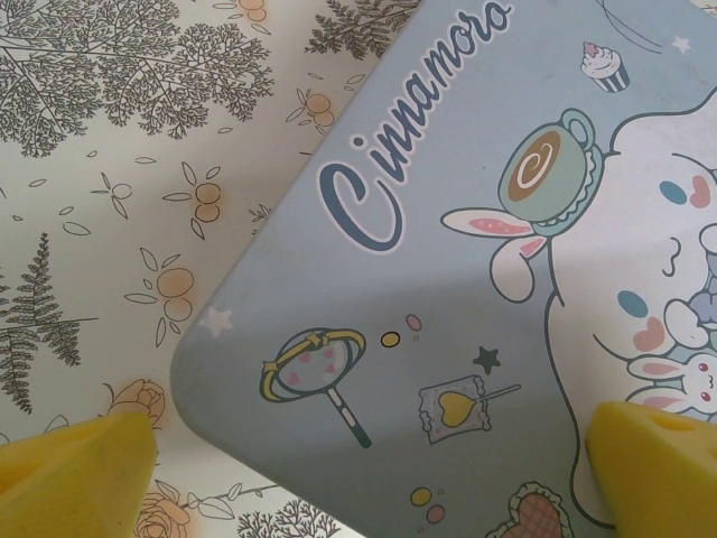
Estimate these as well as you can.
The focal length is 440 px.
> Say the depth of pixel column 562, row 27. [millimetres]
about 120 mm
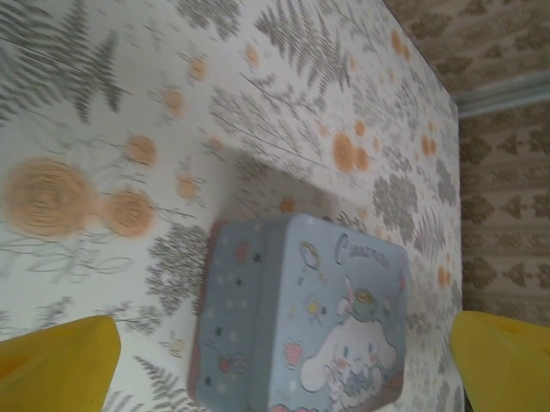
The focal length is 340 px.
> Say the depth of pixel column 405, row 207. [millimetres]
about 504 mm
